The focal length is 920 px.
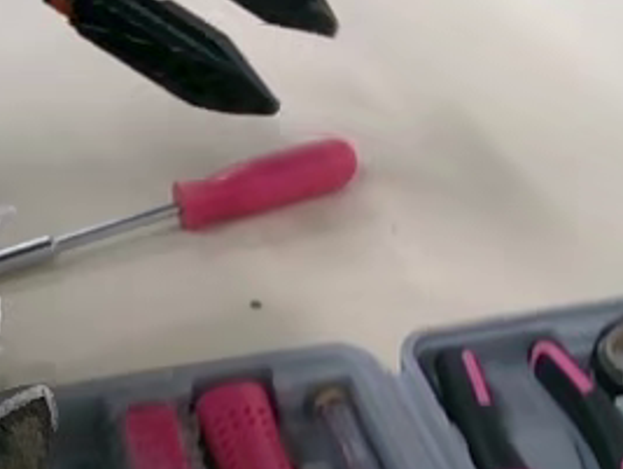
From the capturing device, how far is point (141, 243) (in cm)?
38.1

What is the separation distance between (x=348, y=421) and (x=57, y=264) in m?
0.152

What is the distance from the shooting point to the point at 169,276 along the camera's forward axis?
0.362 meters

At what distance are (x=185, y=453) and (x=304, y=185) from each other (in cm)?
17.5

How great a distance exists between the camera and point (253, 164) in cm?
40.0

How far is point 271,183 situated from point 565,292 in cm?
13.2

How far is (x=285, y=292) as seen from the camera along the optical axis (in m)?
0.357

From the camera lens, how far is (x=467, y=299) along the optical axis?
1.181ft

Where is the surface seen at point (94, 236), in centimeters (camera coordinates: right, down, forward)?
(-9.1, 0.1, 38.0)

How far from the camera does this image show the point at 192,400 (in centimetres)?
27.9

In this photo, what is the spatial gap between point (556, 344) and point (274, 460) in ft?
0.358

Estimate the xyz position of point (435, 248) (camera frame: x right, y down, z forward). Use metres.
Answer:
(0.052, 0.007, 0.390)

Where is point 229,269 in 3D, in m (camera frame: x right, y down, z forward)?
(-0.034, 0.015, 0.369)

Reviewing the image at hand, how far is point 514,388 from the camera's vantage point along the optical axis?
0.298 m

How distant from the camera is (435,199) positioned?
1.397 feet

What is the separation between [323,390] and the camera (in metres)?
0.287
